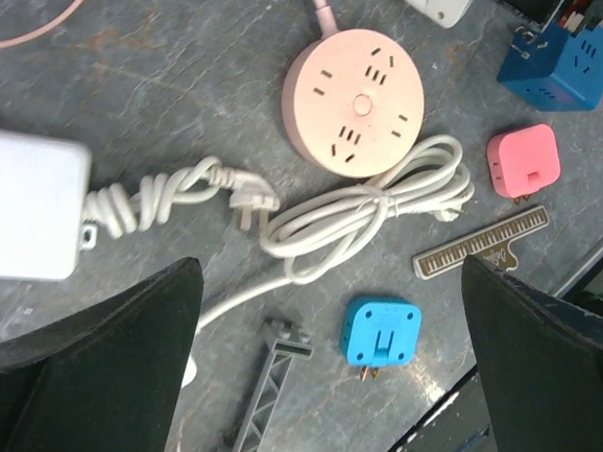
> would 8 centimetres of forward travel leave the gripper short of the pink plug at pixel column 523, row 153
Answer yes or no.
yes
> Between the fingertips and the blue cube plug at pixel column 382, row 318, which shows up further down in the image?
In the image, the blue cube plug at pixel column 382, row 318 appears further down.
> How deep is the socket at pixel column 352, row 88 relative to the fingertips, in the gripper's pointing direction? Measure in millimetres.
About 178 millimetres.
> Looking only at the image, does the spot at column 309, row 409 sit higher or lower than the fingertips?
In the image, the spot at column 309, row 409 appears lower than the fingertips.
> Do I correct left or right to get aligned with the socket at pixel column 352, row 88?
Looks like right.
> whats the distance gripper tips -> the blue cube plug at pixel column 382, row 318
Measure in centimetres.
The fingertips are 23 centimetres from the blue cube plug at pixel column 382, row 318.
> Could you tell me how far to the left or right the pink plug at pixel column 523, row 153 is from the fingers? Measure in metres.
Something like 0.17 metres to the right.
